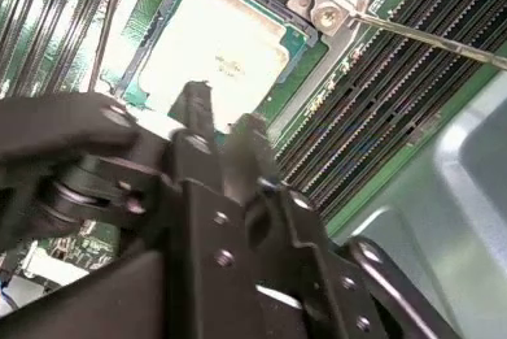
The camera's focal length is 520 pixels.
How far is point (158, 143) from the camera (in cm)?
12.2
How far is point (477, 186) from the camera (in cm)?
17.9
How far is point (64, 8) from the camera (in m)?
0.174
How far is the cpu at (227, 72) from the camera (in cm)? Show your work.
True size ≈ 4.3 cm
Endpoints: (163, 30), (264, 97)
Size in pixels = √((264 - 163)² + (97 - 30)²) = 121 px
Distance from the camera = focal length × true size / size in pixels = 520 × 4.3 / 121 = 18.5 cm
